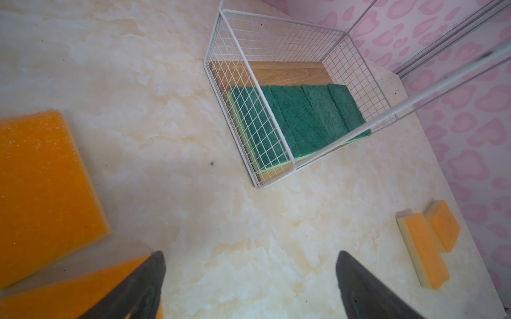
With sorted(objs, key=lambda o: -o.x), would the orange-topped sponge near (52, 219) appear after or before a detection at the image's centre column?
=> after
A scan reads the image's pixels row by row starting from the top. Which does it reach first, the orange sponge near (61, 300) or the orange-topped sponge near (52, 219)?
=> the orange-topped sponge
